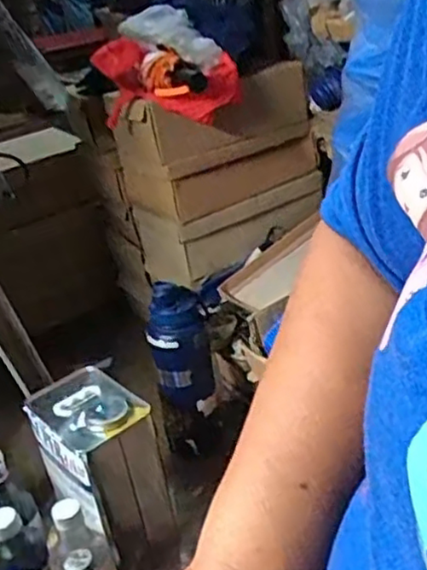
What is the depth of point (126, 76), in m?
1.026
